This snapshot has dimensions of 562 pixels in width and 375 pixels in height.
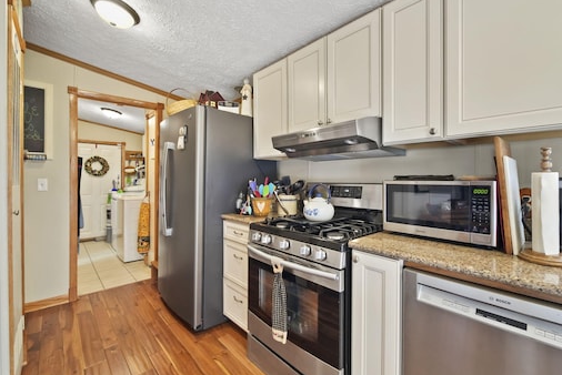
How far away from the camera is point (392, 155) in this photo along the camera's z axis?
170 centimetres

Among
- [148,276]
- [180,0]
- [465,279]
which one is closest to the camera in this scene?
[465,279]

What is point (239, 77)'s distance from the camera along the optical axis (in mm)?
2574

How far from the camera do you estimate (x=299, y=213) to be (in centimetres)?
215

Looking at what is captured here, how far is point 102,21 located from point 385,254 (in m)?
2.64

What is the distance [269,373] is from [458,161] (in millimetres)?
1685

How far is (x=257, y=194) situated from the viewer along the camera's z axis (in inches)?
85.3

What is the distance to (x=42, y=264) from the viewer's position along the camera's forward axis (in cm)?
264

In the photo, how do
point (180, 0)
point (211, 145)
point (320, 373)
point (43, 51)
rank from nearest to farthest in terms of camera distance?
point (320, 373), point (180, 0), point (211, 145), point (43, 51)

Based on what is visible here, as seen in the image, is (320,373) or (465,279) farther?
(320,373)

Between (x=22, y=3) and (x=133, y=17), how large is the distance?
813mm

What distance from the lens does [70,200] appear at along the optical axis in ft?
9.00

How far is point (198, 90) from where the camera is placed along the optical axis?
309 centimetres

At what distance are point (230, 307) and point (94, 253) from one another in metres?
3.27

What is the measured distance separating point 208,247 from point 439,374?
1.65 meters

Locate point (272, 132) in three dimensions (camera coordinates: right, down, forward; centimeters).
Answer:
(-6, -46, 215)

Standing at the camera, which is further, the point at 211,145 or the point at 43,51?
the point at 43,51

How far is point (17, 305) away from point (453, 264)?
2405mm

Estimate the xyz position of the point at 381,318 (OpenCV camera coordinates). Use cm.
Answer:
(44, 57, 112)

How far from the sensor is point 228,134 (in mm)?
2184

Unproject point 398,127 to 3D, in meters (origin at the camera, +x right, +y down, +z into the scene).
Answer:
(0.65, -0.34, 1.38)

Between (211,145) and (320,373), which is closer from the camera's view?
(320,373)

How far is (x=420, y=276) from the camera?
39.5 inches
